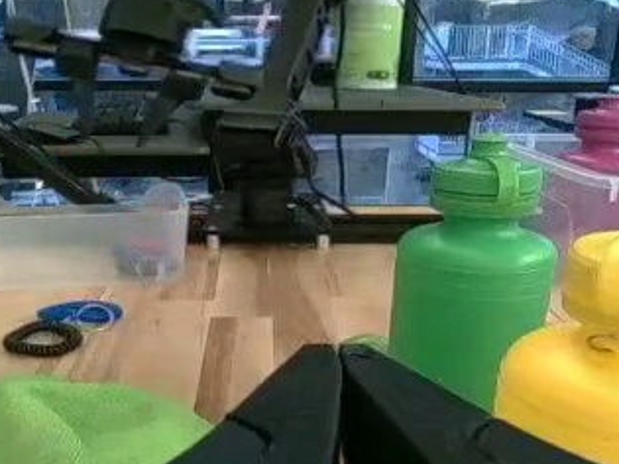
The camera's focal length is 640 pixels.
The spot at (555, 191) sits 475 mm from the camera.
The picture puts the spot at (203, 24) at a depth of 521 mm.
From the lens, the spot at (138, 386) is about 407 mm away.
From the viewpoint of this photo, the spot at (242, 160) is 691 mm away.
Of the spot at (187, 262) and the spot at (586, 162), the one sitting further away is the spot at (187, 262).
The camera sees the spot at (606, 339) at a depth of 187 mm.
